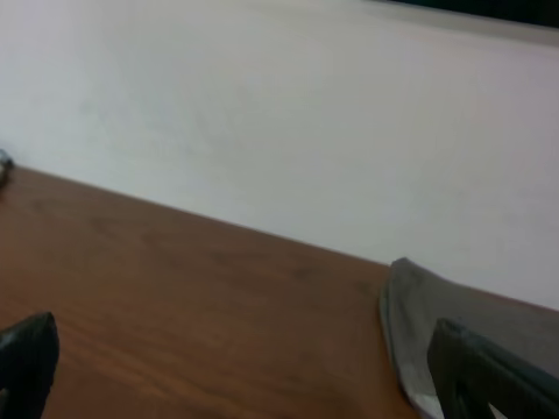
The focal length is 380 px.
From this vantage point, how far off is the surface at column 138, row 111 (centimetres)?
~60.5 cm

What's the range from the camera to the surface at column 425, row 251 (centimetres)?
~62.8 cm

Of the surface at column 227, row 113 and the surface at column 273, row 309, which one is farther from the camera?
the surface at column 227, row 113

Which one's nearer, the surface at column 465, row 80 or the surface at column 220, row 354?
the surface at column 220, row 354

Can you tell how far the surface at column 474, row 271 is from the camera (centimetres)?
~62.9 cm

